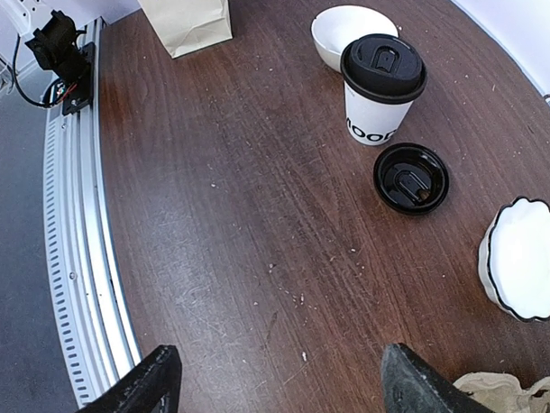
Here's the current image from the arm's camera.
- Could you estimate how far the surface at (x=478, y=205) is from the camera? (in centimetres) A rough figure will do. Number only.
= 32
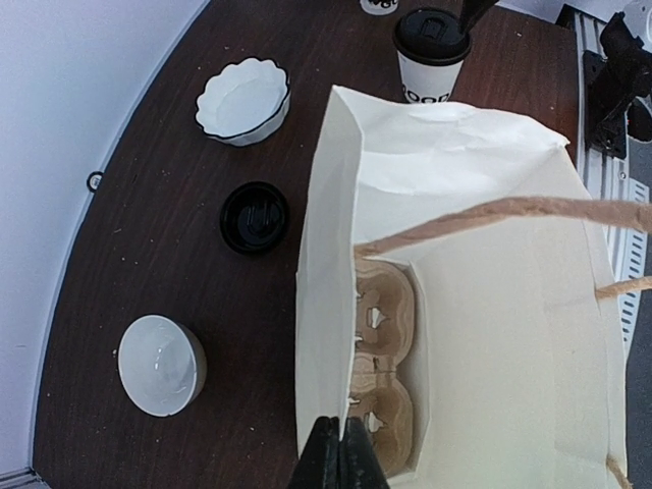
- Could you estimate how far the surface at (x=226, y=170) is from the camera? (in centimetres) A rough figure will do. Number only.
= 44
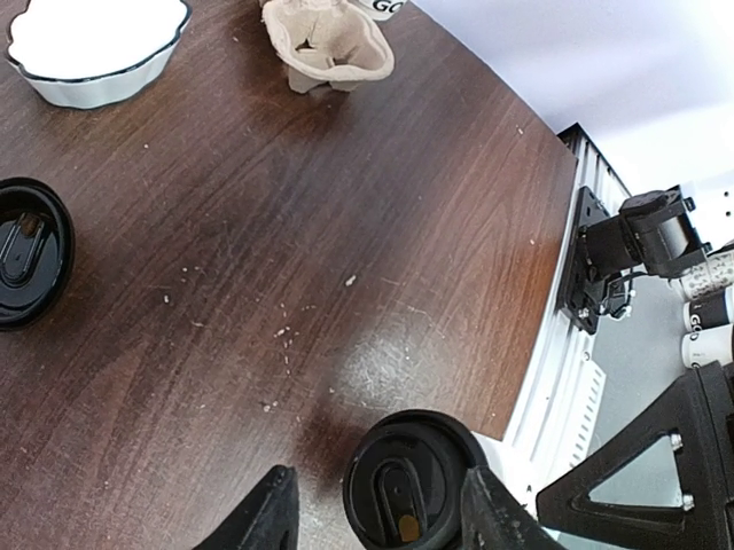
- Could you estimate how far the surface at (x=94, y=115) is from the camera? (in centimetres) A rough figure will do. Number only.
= 20
